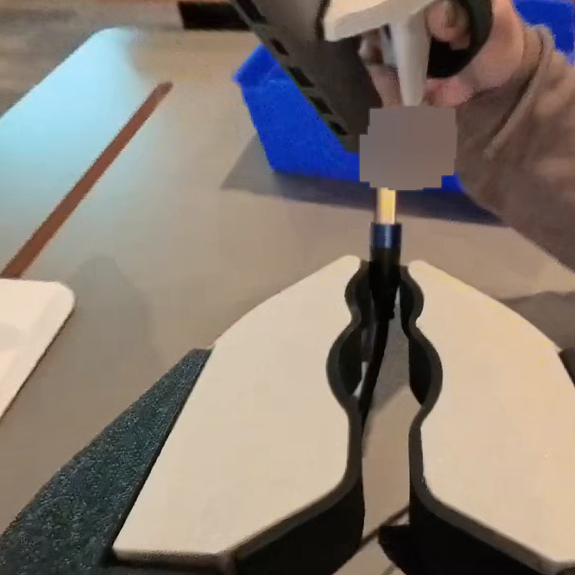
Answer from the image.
how far away is the grey table at (157, 220) from the camera in this shot
a: 54.0 centimeters b: 112.0 centimeters c: 232.4 centimeters
a
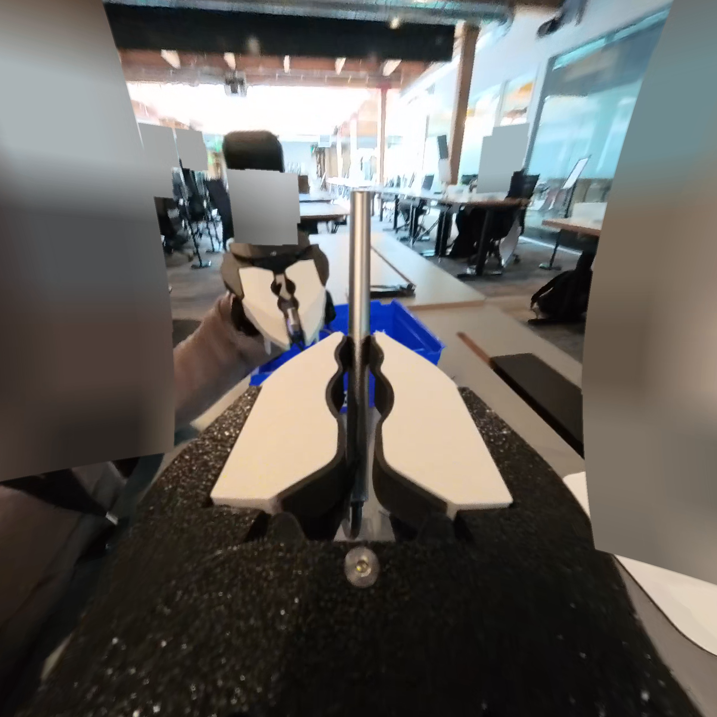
how far away is the surface at (424, 486) from the camera in this shot
a: 3.4 centimeters b: 6.7 centimeters
b
